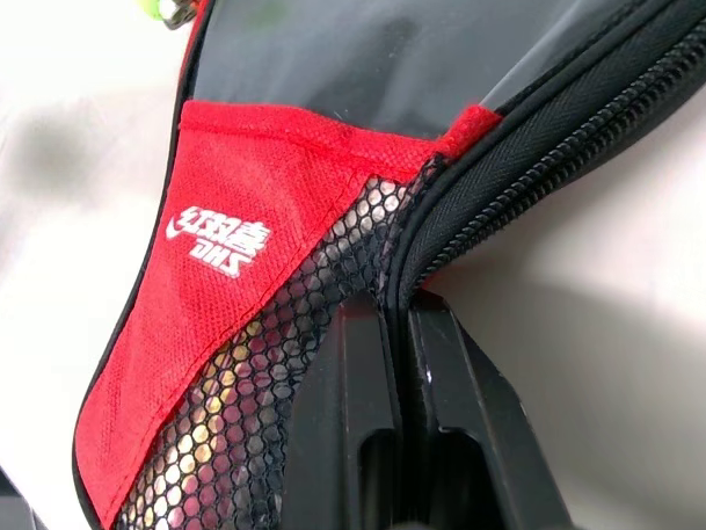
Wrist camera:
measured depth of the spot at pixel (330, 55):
13 centimeters
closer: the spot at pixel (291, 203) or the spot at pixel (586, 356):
The spot at pixel (586, 356)
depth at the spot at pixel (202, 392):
11 centimeters
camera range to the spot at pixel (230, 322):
11 centimeters
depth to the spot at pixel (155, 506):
10 centimeters
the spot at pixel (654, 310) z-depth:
9 centimeters
